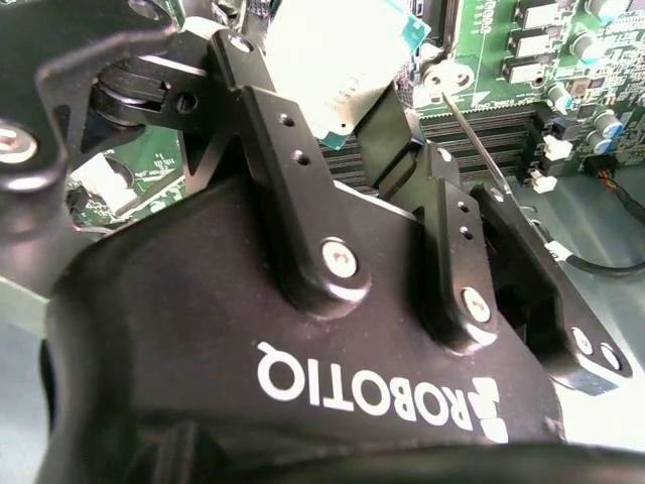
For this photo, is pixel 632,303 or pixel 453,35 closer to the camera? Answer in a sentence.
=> The closer one is pixel 453,35.
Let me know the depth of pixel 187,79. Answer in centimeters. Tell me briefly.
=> Close to 10.8 centimetres.
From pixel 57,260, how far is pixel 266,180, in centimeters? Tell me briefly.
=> Approximately 3.7 centimetres.
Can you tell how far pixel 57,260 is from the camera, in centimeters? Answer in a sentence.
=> Pixel 57,260 sits about 6.1 centimetres away.
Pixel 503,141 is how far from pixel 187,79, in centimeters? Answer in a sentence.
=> It comes to 14.0 centimetres.
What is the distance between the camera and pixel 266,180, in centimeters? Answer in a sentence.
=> I'd say 7.6 centimetres.
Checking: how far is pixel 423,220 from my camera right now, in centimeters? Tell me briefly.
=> Approximately 9.9 centimetres.
